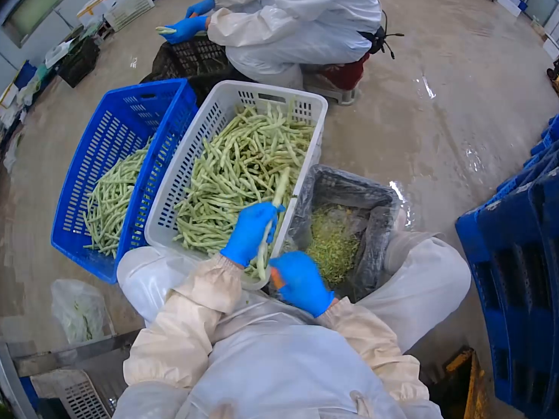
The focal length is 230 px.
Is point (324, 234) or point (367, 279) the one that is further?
point (324, 234)

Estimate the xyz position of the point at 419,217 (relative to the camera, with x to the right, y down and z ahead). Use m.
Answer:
(0.532, 0.025, 0.775)

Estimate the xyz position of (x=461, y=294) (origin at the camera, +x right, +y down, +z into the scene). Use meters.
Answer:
(0.335, 0.154, 0.310)

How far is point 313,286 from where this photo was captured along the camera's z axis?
0.383m

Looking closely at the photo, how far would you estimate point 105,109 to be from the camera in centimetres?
66.4

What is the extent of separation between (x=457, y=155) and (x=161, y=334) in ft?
3.675

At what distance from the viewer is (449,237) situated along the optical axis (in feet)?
2.350

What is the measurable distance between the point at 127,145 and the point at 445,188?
135.6 cm

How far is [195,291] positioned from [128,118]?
88.7 centimetres

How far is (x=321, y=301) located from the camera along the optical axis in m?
0.378

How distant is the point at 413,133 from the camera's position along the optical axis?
0.821 m

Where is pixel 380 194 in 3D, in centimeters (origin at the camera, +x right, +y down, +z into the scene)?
(30.1, -4.7, 65.2)

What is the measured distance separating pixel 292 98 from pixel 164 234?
21.99 inches

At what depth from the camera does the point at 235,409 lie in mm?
157

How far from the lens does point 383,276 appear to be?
0.565 meters

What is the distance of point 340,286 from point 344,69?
0.793 m

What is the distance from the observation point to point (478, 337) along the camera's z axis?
573 millimetres

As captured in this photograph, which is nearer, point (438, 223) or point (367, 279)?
point (367, 279)

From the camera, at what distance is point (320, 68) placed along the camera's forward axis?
2.452ft

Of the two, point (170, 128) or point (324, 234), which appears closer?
point (170, 128)

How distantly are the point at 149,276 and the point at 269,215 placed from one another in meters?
0.285
